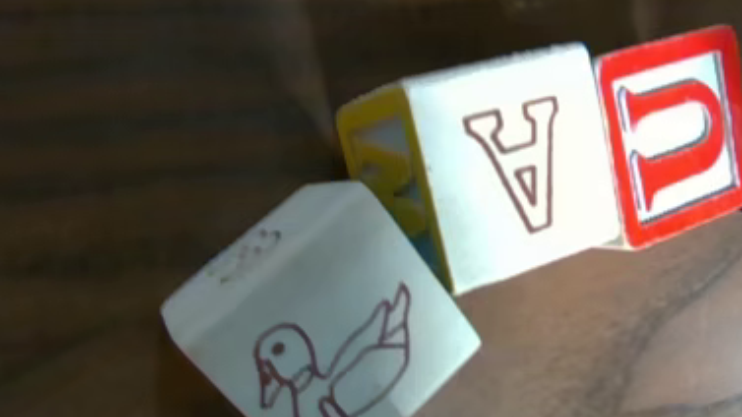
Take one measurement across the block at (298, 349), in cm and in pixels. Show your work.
Real span ≈ 2.9 cm
Opposite edges: (236, 406), (412, 249)
Span in the image = √((412 − 236)² + (406 − 249)²) = 236 px
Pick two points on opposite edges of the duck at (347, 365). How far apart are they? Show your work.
Real span ≈ 2.0 cm
Opposite edges: (261, 394), (410, 345)
Span in the image = √((410 − 261)² + (394 − 345)²) = 157 px
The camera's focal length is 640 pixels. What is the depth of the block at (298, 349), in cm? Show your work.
Depth = focal length × real span ÷ span in the image = 640 × 2.9 ÷ 236 = 7.9 cm
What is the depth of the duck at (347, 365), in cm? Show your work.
Depth = focal length × real span ÷ span in the image = 640 × 2.0 ÷ 157 = 8.2 cm
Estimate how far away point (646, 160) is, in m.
0.097
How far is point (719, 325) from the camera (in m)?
0.153
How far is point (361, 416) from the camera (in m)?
0.081
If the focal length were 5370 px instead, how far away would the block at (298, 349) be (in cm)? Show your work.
Depth = focal length × real span ÷ span in the image = 5370 × 2.9 ÷ 236 = 66.0 cm
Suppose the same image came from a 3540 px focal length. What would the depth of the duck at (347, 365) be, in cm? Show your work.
Depth = focal length × real span ÷ span in the image = 3540 × 2.0 ÷ 157 = 45.1 cm
